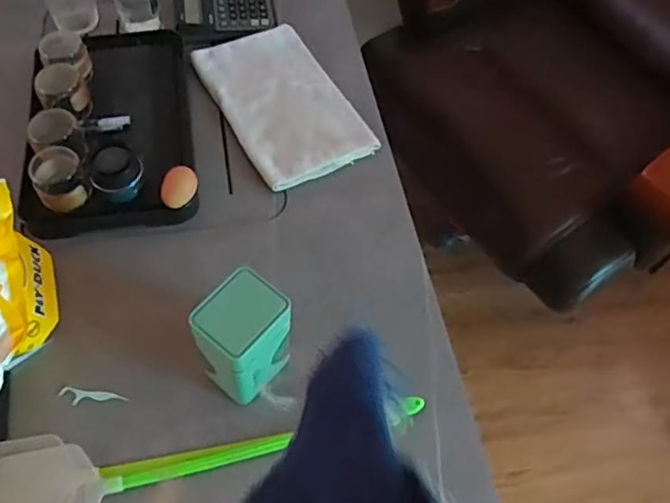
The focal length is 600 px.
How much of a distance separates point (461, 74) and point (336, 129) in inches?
28.44

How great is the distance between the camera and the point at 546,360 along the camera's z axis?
1.66 m

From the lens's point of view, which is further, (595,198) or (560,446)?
(560,446)

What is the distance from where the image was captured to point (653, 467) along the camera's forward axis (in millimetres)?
1576

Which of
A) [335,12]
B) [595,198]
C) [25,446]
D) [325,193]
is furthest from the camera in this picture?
[595,198]

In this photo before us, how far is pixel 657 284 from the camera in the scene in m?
1.75

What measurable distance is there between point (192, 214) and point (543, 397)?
1169 mm

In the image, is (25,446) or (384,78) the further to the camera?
(384,78)

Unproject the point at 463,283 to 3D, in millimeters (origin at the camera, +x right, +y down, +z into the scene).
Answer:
(364, 90, 1747)

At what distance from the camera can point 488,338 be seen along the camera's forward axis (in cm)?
168.8

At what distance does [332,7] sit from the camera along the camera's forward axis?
3.612 ft

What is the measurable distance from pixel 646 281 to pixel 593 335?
22.1cm

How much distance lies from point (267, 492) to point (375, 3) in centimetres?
146.1

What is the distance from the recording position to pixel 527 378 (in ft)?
5.38

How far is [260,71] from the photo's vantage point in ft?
3.23

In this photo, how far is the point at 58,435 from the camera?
670mm

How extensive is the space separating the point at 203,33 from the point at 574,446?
134.0cm

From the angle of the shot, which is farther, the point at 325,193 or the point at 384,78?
the point at 384,78

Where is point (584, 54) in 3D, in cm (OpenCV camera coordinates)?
(58.8, -46.6, 147.4)

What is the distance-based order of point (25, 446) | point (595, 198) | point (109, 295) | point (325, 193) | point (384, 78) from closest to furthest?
point (25, 446) < point (109, 295) < point (325, 193) < point (595, 198) < point (384, 78)

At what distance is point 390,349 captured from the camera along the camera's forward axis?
738 millimetres

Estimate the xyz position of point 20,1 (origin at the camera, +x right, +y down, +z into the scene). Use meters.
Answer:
(-0.608, -0.483, 1.127)

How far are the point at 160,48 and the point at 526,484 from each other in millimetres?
1302
